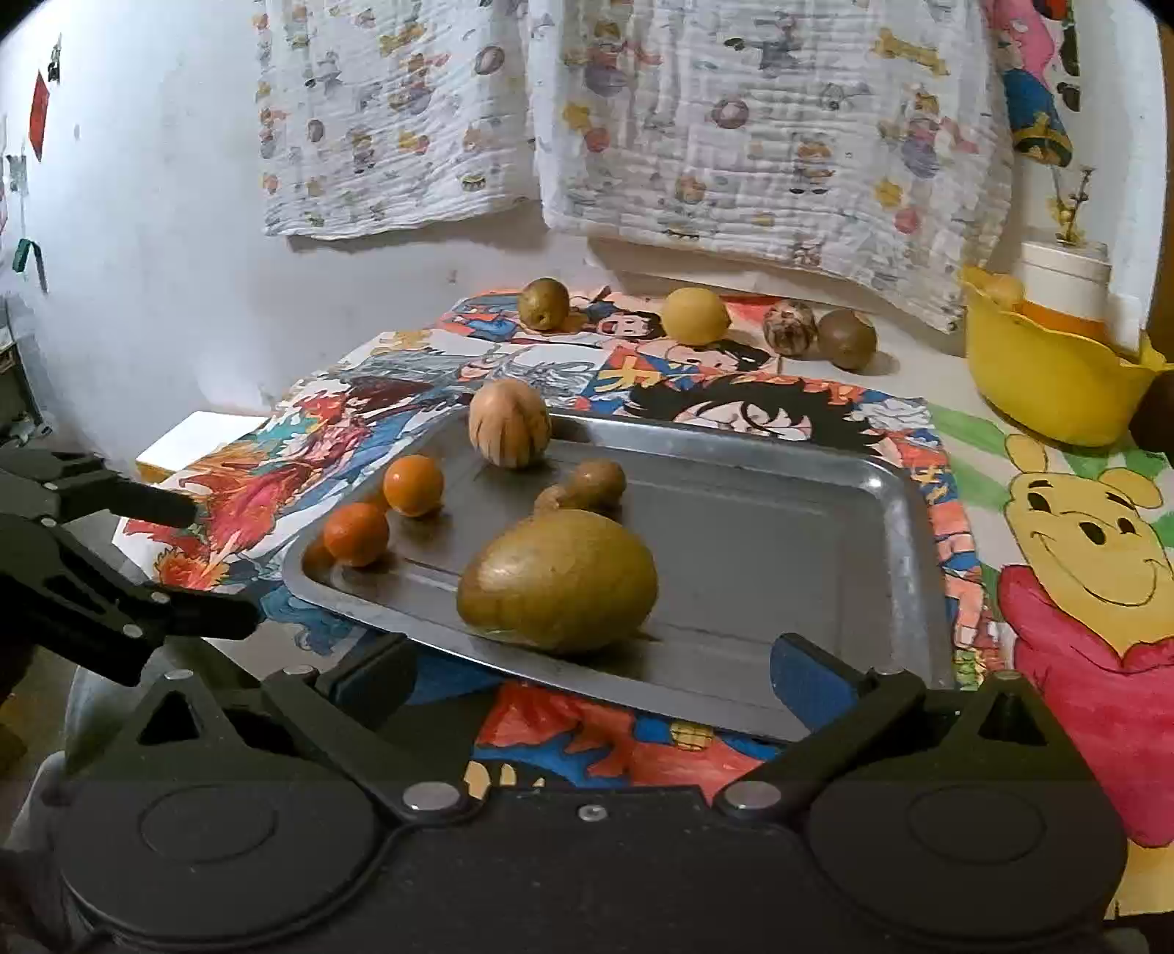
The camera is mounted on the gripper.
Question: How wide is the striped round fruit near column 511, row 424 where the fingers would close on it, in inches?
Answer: 1.9 inches

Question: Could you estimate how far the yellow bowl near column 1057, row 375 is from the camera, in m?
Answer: 0.283 metres

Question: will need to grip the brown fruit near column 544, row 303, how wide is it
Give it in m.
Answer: 0.052 metres

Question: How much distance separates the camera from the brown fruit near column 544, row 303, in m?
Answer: 0.507 metres

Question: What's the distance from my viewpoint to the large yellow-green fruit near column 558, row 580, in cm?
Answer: 17.8 centimetres

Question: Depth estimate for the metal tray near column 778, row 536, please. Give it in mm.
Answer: 267 millimetres

